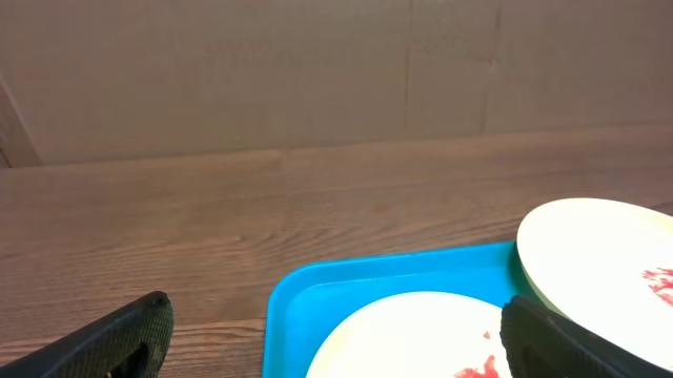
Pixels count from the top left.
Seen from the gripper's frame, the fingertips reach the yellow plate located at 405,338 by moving 53 mm right, 151 mm down and 118 mm forward.
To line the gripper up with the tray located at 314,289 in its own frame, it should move 22 mm left and 153 mm down.
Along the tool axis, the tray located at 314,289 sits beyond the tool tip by 177 mm.
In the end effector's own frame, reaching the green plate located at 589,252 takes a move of 248 mm right, 130 mm down and 203 mm forward.
